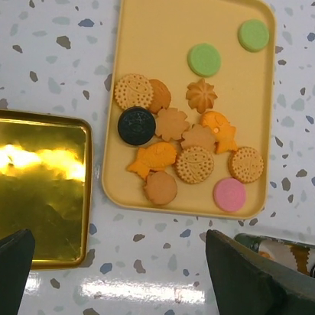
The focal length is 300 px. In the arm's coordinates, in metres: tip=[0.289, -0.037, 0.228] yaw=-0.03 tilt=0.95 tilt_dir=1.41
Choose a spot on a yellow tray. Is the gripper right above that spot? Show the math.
Yellow tray: at (153, 30)
Spot straight below the gripper: (92, 222)
Offset right in the image ≈ 0.073 m
Offset up in the image ≈ 0.250 m
Image right, in the arm's axes = (cos(yaw), sin(yaw)) = (cos(-0.03), sin(-0.03)) = (1.000, -0.030)
Image up, in the arm's axes = (-sin(yaw), cos(yaw)) = (0.030, 1.000)
Move = offset right × image right + offset up × image up = 0.073 × (1.000, -0.030) + 0.250 × (0.030, 1.000) = (0.080, 0.248) m
Target = tip + move = (0.289, -0.037) + (0.080, 0.248) = (0.369, 0.211) m
Distance to move = √(0.080² + 0.248²) = 0.261 m
Lined up (within 0.02 m)? 0.261 ≥ 0.02, so no
